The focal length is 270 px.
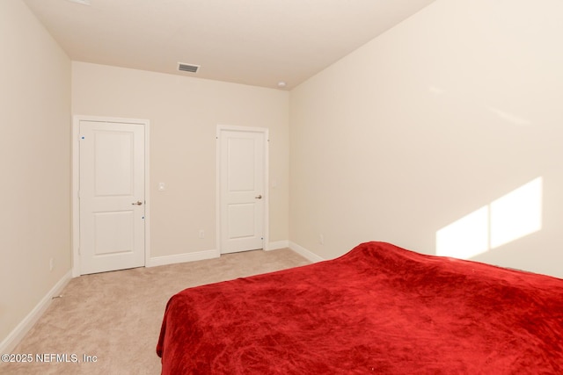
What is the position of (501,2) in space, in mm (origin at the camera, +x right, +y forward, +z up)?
(1486, 1851, 1252)

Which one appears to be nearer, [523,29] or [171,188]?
[523,29]

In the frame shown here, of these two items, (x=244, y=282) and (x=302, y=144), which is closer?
(x=244, y=282)

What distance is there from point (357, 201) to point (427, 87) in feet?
4.57

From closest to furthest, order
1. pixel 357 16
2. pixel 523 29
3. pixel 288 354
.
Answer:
1. pixel 288 354
2. pixel 523 29
3. pixel 357 16

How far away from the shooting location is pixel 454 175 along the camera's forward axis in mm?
2164

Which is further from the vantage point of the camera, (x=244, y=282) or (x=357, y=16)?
(x=357, y=16)

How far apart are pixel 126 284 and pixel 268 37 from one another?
336 cm

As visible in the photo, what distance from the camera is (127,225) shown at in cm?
392

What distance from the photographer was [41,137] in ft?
8.94

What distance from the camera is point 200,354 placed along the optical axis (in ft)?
3.77

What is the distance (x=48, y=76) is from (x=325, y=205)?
138 inches

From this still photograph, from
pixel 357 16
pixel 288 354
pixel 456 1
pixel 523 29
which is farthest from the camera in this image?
pixel 357 16

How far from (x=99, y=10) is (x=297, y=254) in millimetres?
3921

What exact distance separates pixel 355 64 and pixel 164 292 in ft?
11.4

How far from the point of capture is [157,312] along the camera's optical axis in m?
2.71

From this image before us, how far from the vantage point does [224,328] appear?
1329mm

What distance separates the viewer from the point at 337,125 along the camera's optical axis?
3588mm

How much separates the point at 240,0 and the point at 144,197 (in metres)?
2.90

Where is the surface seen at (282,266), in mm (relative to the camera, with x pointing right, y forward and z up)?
(19, 3982, -1149)

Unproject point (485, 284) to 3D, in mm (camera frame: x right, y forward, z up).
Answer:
(1151, 1551, -552)

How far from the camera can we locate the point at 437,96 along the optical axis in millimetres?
2289

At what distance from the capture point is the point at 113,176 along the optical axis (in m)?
3.82
